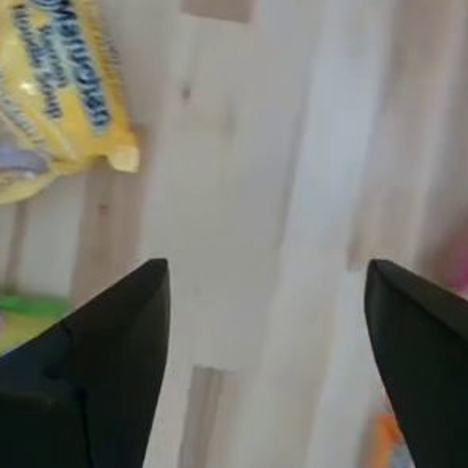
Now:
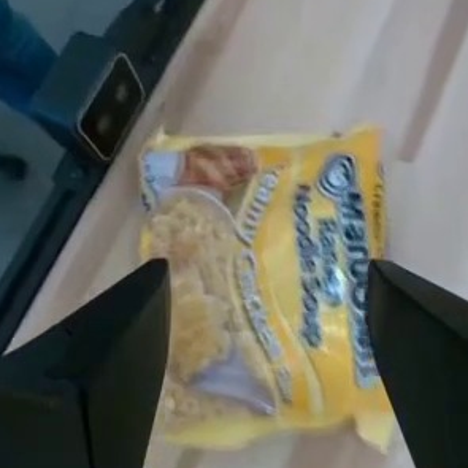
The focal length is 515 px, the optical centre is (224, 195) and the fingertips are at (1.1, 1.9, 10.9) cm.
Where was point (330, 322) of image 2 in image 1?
[64, 98]
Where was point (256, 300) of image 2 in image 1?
[6, 99]
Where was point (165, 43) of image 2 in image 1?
out of view
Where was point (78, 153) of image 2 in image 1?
out of view
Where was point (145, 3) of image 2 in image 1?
out of view
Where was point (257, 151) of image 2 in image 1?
out of view
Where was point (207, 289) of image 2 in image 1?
out of view
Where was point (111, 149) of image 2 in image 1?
out of view
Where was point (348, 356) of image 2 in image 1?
[82, 117]
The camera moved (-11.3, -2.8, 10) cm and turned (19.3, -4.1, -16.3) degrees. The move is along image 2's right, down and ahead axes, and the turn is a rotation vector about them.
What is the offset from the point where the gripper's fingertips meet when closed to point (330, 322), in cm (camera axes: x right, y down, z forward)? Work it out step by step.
In image 1: (64, 98)
Lens distortion: small
With the camera's turn undone = (64, 98) rotated by (-19.3, 4.1, 16.3) degrees = (114, 237)
Shift in x = 114 - 330 = -216 px
Pixels from centre = 114 - 224 = -110 px
Depth = (focal length · move right - pixels from centre · move ahead) / shift = (515 · (-11.3) - (-110) · 10) / (-216) = (-5819.5 - (-1100)) / (-216) = -4719.5 / (-216) = 21.8 cm
Right of the camera = (x - centre x) · depth / focal length = (330 - 224) · 21.8 / 515 = 4.5 cm
Down from the camera = (y - centre y) · depth / focal length = (322 - 195) · 21.8 / 515 = 5.4 cm
From the fingertips = (right, down, depth) - fingertips = (4.5, 5.4, 21.8) - (1.1, 1.9, 10.9) = (3.4, 3.5, 10.9) cm
Would closing now pinch that exact spot? no
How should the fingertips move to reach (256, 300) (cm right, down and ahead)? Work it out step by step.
In image 1: (6, 99)
Lens distortion: small
With the camera's turn undone = (6, 99) rotated by (-19.3, 4.1, 16.3) degrees = (62, 222)
Shift in x = 62 - 256 = -194 px
Pixels from centre = 62 - 224 = -162 px
Depth = (focal length · move right - pixels from centre · move ahead) / shift = (515 · (-11.3) - (-162) · 10) / (-194) = (-5819.5 - (-1620)) / (-194) = -4199.5 / (-194) = 21.6 cm
Right of the camera = (x - centre x) · depth / focal length = (256 - 224) · 21.6 / 515 = 1.3 cm
Down from the camera = (y - centre y) · depth / focal length = (300 - 195) · 21.6 / 515 = 4.4 cm
From the fingertips = (right, down, depth) - fingertips = (1.3, 4.4, 21.6) - (1.1, 1.9, 10.9) = (0.2, 2.5, 10.7) cm
Would closing now pinch that exact spot? no
